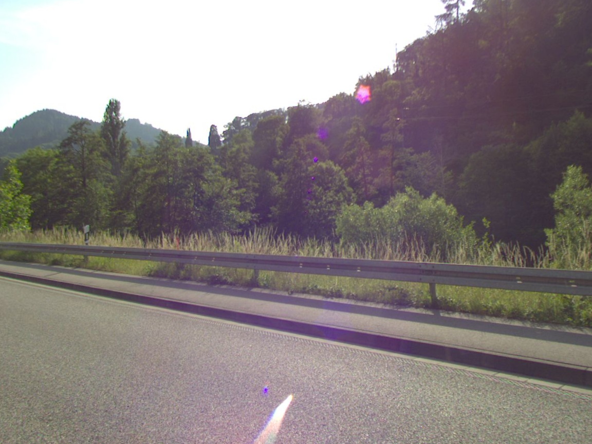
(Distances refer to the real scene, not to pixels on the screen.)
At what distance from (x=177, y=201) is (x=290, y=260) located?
3814 cm

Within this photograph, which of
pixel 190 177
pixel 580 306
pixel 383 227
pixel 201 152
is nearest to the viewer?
pixel 580 306

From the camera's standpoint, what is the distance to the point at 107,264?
1483 cm

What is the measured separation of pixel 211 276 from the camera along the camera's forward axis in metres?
10.9

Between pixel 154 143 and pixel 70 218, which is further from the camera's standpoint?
pixel 70 218

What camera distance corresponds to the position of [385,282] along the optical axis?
8791 mm

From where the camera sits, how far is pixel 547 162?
6094 cm

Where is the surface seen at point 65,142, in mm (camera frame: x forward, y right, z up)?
(56840, -25599, 8527)

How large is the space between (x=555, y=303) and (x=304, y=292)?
4.01m

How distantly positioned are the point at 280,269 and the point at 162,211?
3093 cm

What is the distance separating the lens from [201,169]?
143 feet

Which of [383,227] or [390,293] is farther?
[383,227]

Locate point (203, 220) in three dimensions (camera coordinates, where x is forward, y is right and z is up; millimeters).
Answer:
(47056, -8517, 145)

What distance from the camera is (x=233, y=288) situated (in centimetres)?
1007

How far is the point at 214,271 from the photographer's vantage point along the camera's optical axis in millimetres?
11538

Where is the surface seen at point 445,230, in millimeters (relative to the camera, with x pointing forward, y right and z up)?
(24561, 7164, -403)

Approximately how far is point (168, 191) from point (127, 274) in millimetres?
27316

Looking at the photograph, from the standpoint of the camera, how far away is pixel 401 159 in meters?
76.7

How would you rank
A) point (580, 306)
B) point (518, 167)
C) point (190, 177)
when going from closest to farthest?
point (580, 306), point (190, 177), point (518, 167)

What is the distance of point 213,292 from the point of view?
9762 millimetres

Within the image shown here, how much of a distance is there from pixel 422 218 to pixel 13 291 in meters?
18.4

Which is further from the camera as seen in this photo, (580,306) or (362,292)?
(362,292)

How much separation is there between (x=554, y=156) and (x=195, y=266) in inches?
2258
